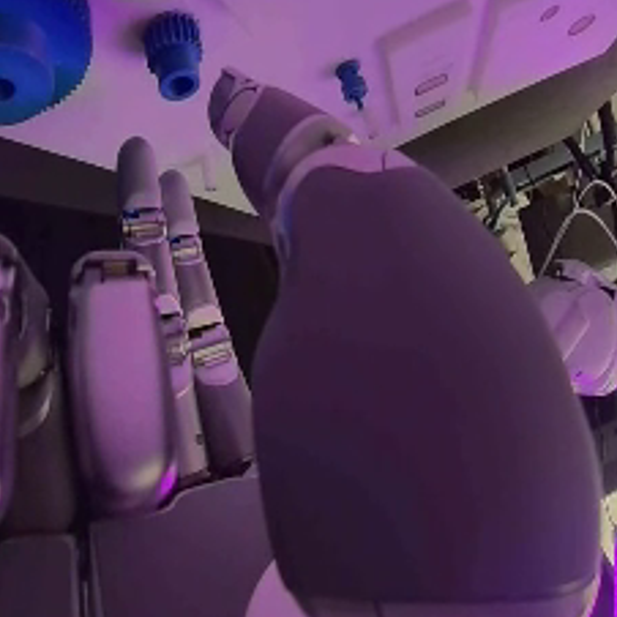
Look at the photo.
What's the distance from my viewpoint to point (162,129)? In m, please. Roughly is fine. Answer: 0.18 m
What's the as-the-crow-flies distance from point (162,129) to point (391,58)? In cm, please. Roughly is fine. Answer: 13 cm
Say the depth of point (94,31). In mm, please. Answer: 101 mm
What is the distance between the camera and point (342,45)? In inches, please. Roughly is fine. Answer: 7 in
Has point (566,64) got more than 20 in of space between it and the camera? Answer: no
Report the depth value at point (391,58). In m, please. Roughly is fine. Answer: 0.18 m
